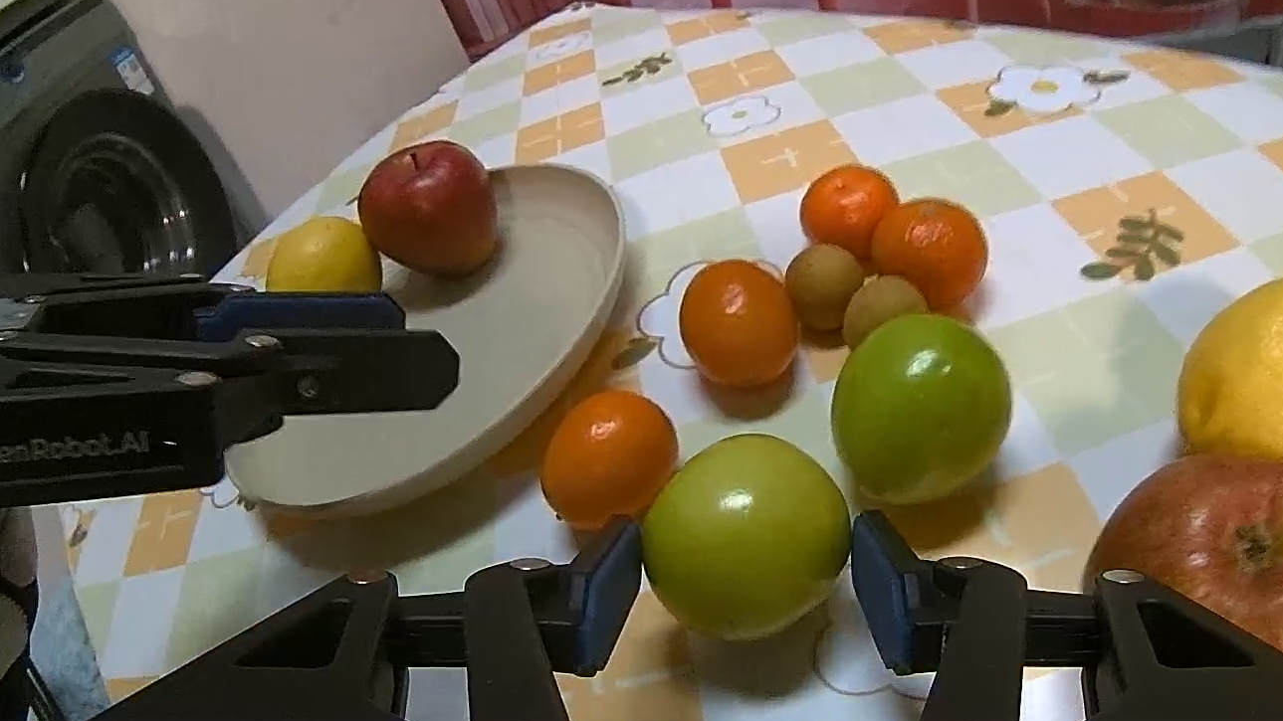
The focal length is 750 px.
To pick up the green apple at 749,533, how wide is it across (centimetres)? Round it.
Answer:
I'd say 4 centimetres.
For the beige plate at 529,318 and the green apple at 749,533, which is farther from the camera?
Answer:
The beige plate, by depth.
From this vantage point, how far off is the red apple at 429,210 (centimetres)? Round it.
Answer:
I'd say 29 centimetres.
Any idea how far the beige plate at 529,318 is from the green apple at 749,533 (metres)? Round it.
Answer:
0.18 metres or so.
